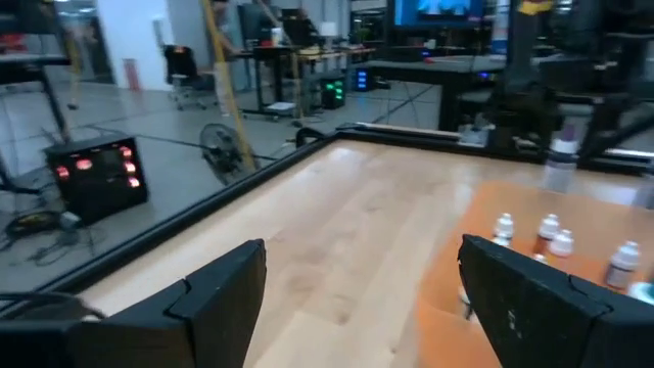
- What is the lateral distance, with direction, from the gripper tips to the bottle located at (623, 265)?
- The lateral shift required before the jaws line up with the bottle located at (623, 265) is 26.9cm to the right.
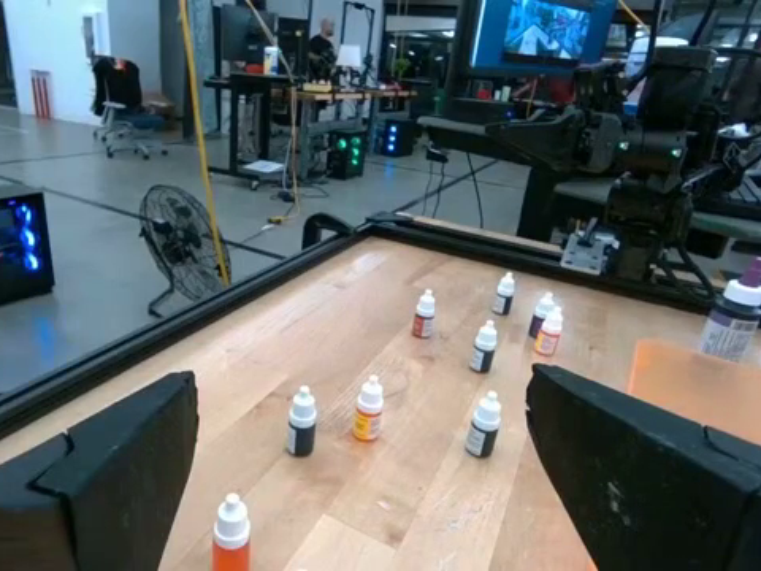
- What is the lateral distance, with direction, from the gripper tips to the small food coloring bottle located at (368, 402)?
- The lateral shift required before the jaws line up with the small food coloring bottle located at (368, 402) is 2.9cm to the right.
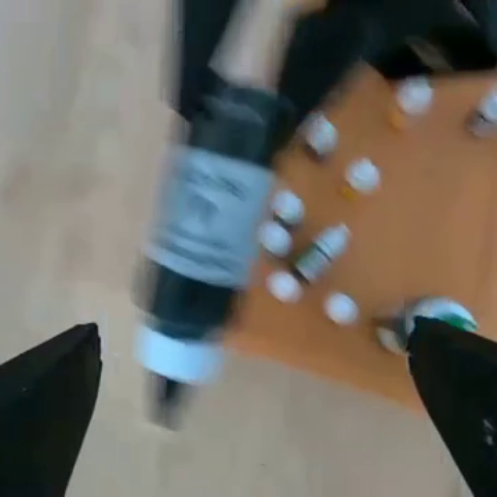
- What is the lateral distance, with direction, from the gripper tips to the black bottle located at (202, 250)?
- The lateral shift required before the jaws line up with the black bottle located at (202, 250) is 1.3cm to the left.
